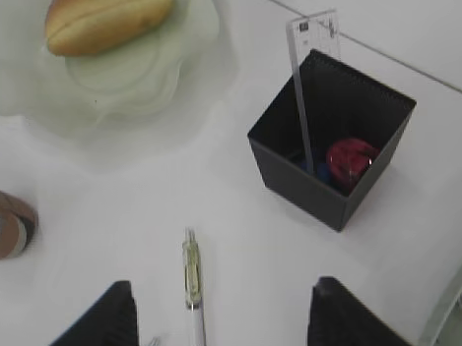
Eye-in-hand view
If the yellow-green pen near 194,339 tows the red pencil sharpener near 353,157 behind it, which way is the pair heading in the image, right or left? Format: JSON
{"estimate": "left"}
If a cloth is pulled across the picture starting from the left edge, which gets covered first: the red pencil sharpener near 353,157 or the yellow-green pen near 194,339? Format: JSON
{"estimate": "the yellow-green pen"}
